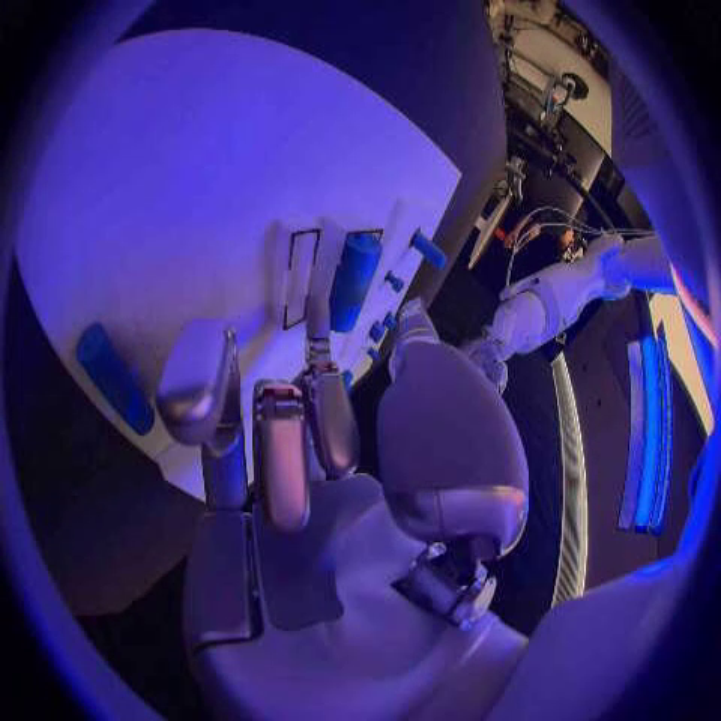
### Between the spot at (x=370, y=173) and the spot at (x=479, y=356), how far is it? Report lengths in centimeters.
34.4 cm

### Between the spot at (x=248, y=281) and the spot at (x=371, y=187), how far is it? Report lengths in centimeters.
9.8 cm

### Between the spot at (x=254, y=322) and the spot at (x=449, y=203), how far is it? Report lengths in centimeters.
31.5 cm

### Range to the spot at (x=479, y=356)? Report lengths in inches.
13.8 in

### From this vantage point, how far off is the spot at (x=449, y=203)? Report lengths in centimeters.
26.6 cm

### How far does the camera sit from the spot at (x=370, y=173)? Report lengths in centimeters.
11.4 cm

